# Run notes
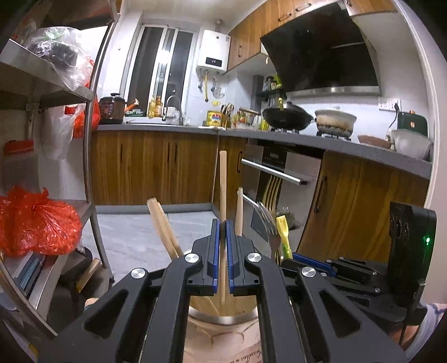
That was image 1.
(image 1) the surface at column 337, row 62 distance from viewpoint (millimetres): 728
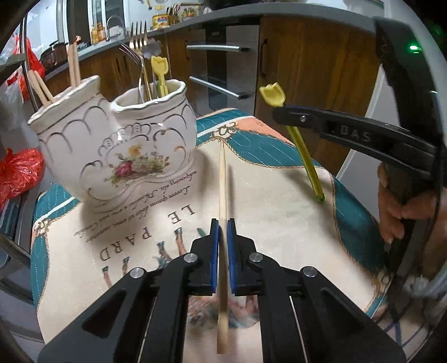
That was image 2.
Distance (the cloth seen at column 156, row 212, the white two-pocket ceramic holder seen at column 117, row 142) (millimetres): 80
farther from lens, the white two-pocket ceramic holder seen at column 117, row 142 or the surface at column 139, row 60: surface at column 139, row 60
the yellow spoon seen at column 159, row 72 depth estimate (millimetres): 157
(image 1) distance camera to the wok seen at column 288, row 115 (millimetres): 982
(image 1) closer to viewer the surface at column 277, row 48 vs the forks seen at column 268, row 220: forks seen at column 268, row 220
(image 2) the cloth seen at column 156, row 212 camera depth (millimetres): 166
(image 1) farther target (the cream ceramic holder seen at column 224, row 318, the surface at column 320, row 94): surface at column 320, row 94
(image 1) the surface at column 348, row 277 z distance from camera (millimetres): 131
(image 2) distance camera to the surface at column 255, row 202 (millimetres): 174
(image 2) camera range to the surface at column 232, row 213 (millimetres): 167
